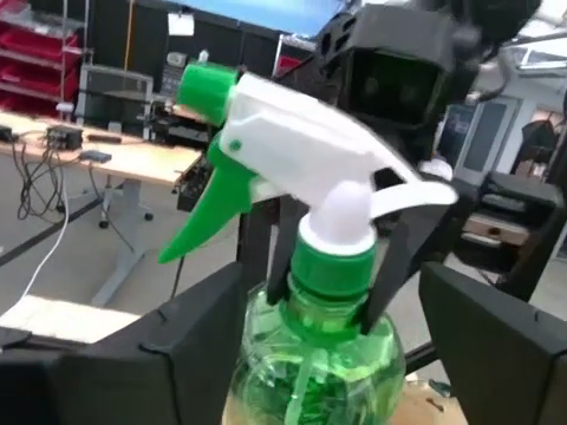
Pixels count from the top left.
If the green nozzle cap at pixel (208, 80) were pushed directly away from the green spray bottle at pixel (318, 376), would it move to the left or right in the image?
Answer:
left
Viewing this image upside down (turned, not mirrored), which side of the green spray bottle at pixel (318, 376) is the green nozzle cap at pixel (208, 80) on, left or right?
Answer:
right
